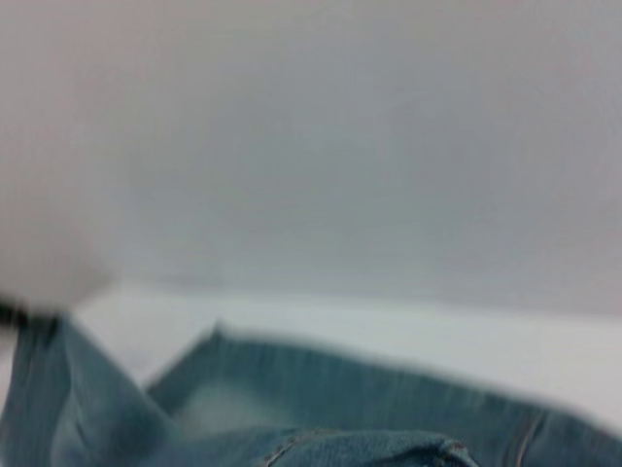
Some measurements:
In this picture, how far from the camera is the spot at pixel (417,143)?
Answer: roughly 42.1 centimetres
